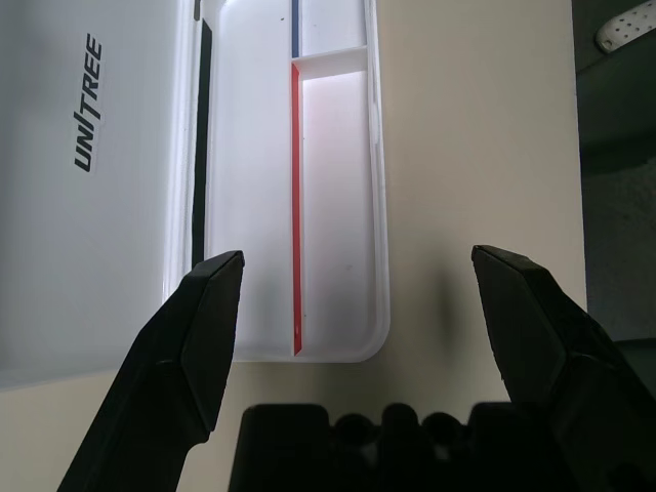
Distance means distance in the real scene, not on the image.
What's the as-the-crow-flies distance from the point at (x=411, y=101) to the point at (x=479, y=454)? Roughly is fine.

About 16 centimetres.

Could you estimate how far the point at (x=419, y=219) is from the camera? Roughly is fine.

About 17 centimetres.

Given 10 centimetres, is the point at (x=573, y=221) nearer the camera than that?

no

